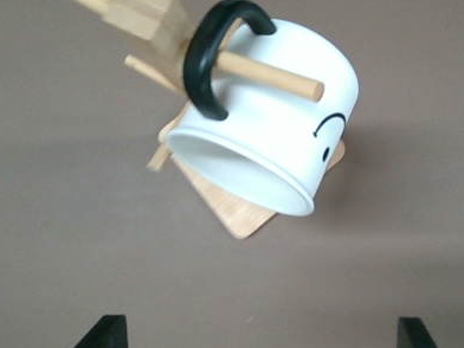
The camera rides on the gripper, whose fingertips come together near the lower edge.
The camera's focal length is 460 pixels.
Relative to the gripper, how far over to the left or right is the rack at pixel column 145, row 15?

2.1 inches to the left

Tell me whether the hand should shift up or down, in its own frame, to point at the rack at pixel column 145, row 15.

up

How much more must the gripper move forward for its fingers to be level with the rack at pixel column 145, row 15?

1.8 inches

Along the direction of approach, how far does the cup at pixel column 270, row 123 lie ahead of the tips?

3.3 inches

